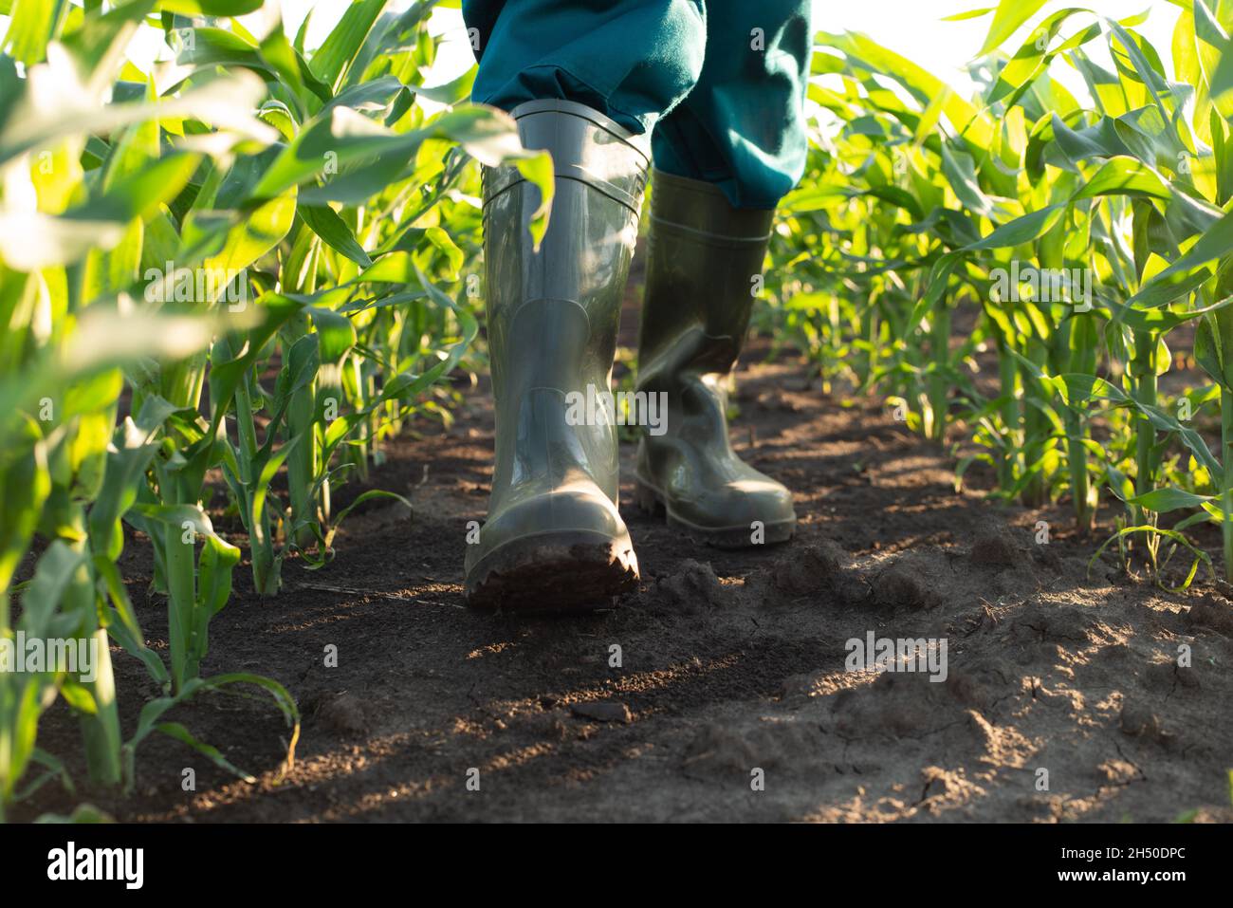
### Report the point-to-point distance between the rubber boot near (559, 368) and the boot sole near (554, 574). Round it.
16cm

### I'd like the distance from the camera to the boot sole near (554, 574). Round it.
113cm

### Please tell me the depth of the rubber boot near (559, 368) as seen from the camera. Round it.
120cm

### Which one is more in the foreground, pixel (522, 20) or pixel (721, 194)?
pixel (522, 20)

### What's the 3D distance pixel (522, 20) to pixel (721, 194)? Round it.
31cm

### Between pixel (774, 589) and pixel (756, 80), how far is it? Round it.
43cm

